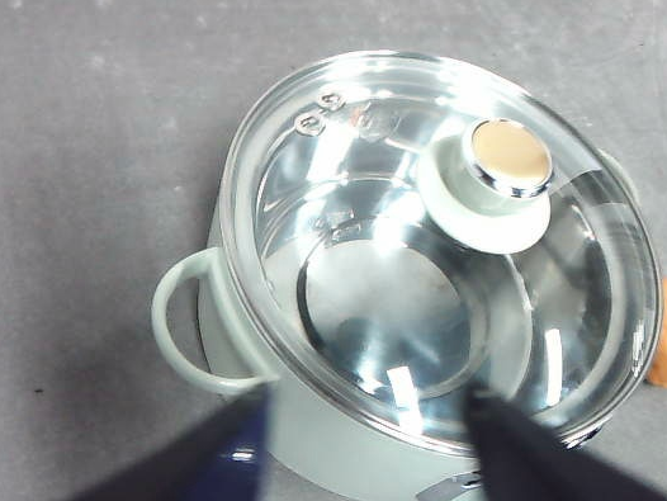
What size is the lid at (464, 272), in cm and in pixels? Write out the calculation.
Real span: about 23.7 cm
Opposite edges: (249, 114), (627, 393)
Apparent span = sqrt((627 - 249)^2 + (393 - 114)^2) = 470 px
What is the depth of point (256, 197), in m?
0.29
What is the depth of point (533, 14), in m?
0.65
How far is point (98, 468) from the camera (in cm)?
32.7
